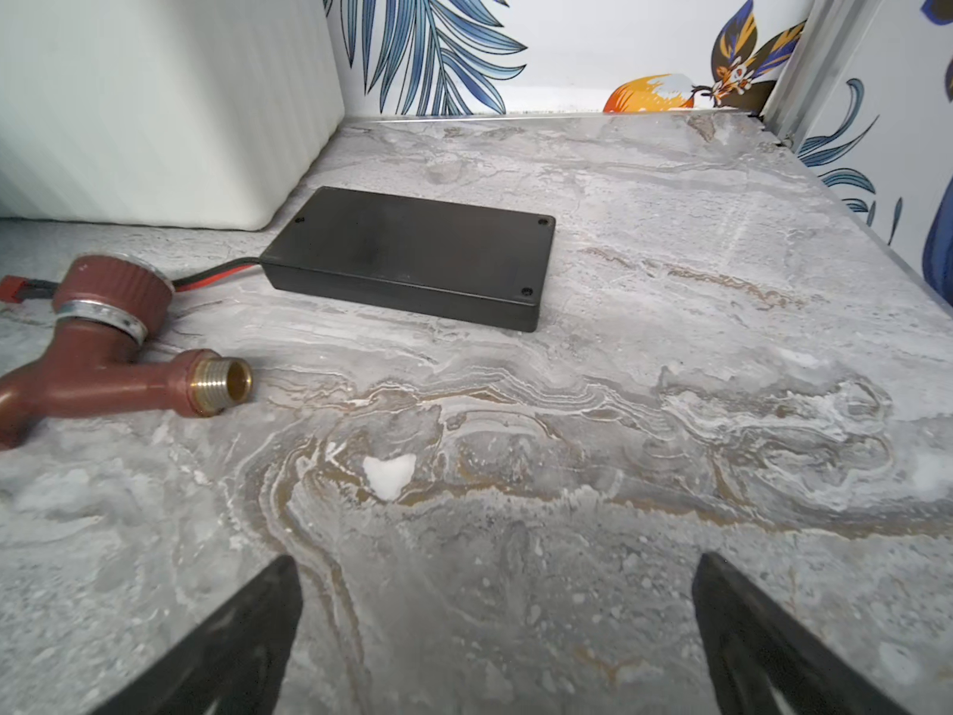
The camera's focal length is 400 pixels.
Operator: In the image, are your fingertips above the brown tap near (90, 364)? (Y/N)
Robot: N
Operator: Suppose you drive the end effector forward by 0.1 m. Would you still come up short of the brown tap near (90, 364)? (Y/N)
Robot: N
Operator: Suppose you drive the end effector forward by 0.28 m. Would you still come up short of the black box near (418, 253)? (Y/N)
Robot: N
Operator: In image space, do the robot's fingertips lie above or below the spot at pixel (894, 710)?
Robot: above
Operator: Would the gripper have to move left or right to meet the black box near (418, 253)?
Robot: left
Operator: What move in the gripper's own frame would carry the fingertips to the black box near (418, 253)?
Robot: 0.044 m left; 0.037 m up; 0.142 m forward
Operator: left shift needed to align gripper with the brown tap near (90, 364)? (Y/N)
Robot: Y
